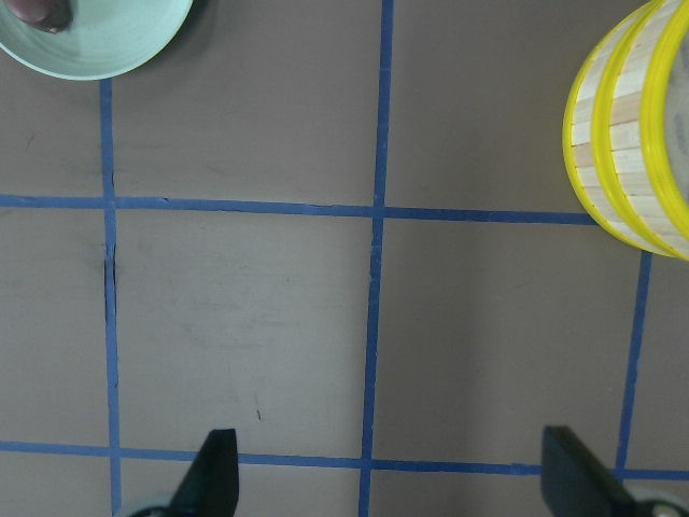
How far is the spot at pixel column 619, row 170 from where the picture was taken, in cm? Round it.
35 cm
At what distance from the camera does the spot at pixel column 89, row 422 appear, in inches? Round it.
19 in
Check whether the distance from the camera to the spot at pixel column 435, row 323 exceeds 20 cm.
yep
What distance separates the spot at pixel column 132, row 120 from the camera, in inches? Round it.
17 in
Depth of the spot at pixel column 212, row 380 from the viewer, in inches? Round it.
18 in
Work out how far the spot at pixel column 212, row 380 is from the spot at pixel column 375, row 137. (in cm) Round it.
27 cm
